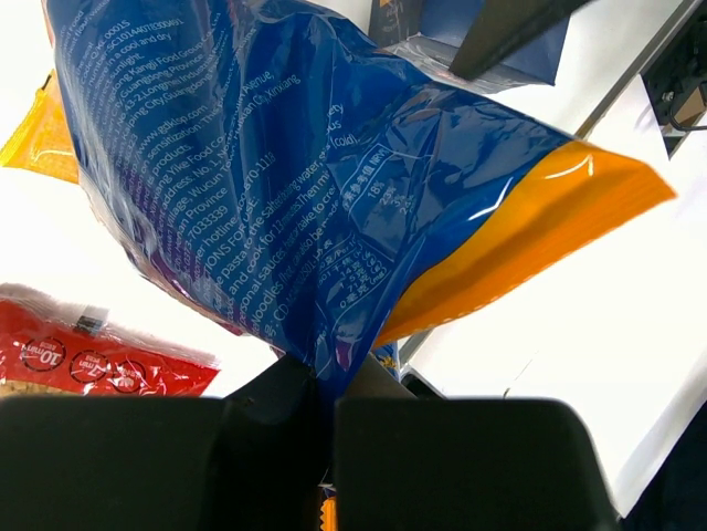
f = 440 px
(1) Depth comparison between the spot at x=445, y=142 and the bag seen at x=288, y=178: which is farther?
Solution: The bag seen at x=288, y=178 is further away.
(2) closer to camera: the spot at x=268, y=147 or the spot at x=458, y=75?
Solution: Pretty sure it's the spot at x=268, y=147.
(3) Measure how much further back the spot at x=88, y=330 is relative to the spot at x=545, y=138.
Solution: It's 21.5 cm farther away.
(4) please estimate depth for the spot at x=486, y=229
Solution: 8.4 cm or so.
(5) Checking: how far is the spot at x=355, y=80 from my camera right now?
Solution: Estimated at 10.7 cm.
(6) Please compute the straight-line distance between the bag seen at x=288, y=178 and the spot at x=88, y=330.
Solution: Approximately 25.1 cm.
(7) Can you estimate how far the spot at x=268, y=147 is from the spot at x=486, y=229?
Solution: I get 5.9 cm.
